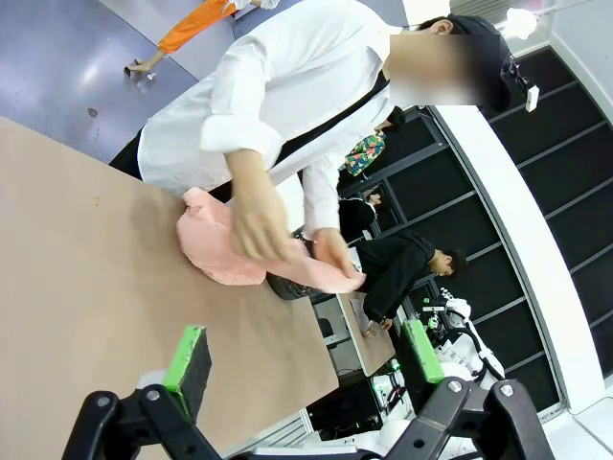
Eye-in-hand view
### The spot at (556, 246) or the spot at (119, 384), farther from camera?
the spot at (556, 246)

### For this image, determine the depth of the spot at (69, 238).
477 mm

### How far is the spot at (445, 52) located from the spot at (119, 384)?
928 mm

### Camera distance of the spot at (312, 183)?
971 mm

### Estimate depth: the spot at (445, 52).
688 mm

